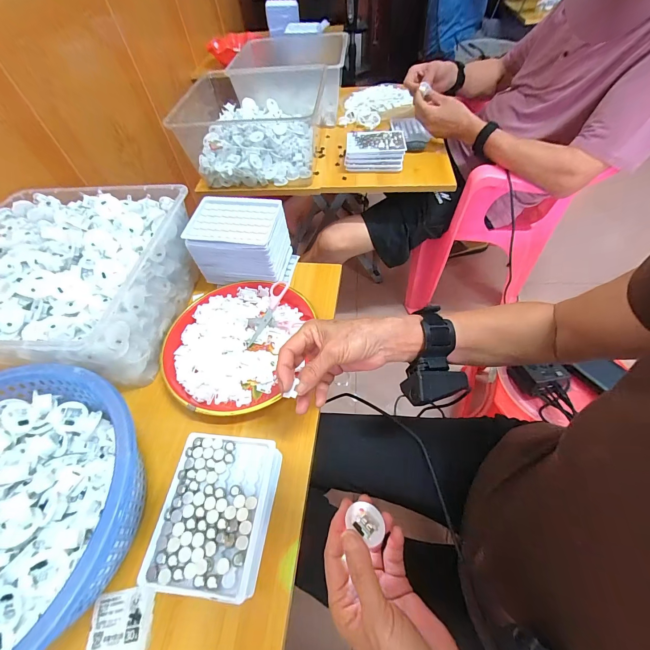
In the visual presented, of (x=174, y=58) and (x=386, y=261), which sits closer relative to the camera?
(x=386, y=261)

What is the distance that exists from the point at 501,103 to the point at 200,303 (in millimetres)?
857

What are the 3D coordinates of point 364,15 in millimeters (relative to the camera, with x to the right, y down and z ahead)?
(213, -1668, 1686)

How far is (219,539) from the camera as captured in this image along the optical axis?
0.919 ft

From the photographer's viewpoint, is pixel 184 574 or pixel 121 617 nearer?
pixel 184 574

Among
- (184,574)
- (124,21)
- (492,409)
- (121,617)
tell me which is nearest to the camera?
(184,574)

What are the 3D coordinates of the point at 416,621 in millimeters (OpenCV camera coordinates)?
(69, 222, 234)

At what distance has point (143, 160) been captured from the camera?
951mm

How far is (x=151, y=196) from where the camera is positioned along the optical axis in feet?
1.605

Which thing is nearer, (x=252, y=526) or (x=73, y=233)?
(x=252, y=526)

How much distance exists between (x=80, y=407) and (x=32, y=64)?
2.515 ft

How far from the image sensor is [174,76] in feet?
4.070

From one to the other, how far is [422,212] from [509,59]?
51.1 cm

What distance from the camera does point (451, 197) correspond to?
0.763 metres

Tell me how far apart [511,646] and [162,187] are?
0.632m

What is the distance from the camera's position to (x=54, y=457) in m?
0.349

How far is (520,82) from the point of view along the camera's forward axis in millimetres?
764

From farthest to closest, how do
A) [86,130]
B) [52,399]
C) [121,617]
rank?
[86,130] > [52,399] > [121,617]

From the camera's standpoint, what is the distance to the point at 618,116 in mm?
554

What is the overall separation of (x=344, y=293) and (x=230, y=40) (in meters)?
1.026

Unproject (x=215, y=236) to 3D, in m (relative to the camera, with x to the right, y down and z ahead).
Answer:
(-0.159, -0.127, 0.451)

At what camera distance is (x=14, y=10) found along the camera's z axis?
59.0 cm

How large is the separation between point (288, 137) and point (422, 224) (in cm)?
38.1
